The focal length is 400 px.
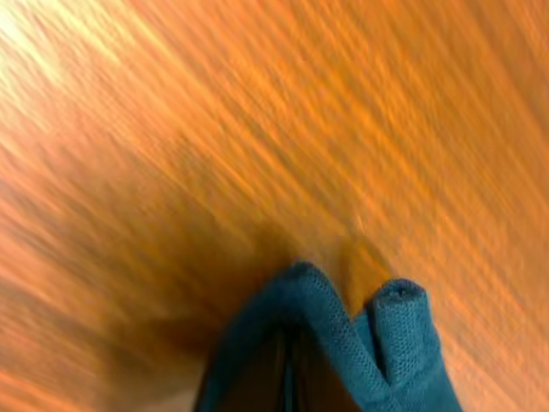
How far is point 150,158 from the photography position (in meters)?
0.08

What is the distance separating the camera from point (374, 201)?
0.11 metres

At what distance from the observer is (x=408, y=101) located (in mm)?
107

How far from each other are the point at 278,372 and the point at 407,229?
6.1 cm

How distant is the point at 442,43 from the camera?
10.9 cm

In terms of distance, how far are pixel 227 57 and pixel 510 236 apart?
109 millimetres

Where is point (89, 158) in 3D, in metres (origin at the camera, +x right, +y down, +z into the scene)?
(-0.037, -0.009, 0.080)

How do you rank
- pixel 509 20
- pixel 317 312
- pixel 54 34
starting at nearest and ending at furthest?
pixel 54 34 → pixel 317 312 → pixel 509 20

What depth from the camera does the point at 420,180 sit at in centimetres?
11.1

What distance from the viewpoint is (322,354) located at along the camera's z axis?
0.07m

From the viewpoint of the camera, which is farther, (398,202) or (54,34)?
(398,202)

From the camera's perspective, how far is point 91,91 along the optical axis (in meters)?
0.08

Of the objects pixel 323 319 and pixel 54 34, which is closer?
pixel 54 34

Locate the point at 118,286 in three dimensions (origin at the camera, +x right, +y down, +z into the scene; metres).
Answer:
(-0.033, 0.017, 0.084)

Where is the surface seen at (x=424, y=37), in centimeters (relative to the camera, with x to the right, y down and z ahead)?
(4.1, -4.7, 10.6)

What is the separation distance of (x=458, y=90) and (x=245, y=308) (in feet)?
0.28

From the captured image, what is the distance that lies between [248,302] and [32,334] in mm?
44

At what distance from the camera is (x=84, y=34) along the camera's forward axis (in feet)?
0.25

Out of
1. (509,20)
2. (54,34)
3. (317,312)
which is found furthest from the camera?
(509,20)

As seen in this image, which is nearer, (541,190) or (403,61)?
(403,61)

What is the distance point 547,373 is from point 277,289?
12.5 cm

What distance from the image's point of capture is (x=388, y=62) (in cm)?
10.3

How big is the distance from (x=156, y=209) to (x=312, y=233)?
0.04 meters
